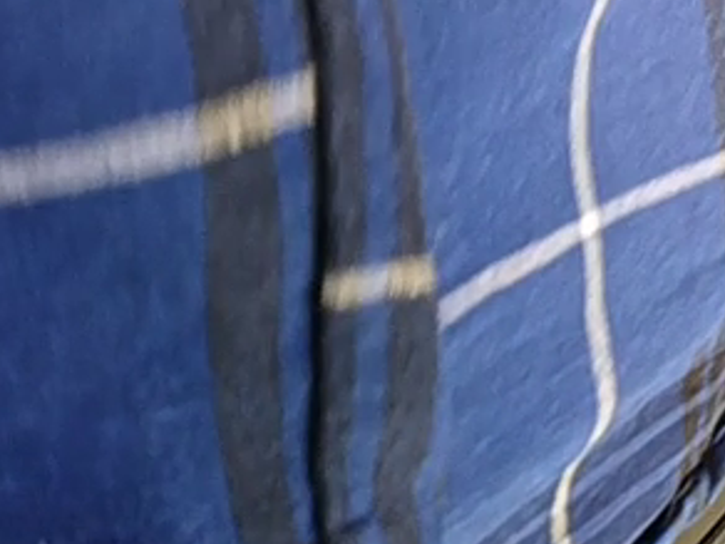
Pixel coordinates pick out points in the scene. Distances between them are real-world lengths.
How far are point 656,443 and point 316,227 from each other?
0.100m

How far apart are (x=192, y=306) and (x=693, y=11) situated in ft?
0.294

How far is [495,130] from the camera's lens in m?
0.094

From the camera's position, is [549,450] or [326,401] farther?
[549,450]

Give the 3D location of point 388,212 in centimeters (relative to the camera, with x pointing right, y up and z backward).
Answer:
(0.2, 0.5, -7.8)

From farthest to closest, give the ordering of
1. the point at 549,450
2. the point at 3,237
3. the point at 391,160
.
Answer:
1. the point at 549,450
2. the point at 391,160
3. the point at 3,237

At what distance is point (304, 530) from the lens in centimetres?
8.3

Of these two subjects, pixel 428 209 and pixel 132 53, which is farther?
pixel 428 209

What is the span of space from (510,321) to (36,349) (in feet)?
0.204

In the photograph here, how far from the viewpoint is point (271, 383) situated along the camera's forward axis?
0.247 ft

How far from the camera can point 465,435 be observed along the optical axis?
0.341 ft

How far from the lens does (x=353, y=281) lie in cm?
7.8

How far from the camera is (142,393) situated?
67mm

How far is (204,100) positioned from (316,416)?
3.2cm

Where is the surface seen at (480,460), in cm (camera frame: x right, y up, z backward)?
(1.5, -2.4, -10.8)

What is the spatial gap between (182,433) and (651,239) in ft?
0.265

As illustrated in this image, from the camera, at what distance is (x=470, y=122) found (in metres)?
0.090

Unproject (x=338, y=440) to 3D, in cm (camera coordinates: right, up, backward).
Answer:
(-0.2, -1.6, -8.2)

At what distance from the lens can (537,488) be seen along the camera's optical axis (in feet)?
0.398

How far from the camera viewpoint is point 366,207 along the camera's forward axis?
76 millimetres

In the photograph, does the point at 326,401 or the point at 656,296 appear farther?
the point at 656,296

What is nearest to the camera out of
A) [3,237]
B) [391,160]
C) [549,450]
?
[3,237]
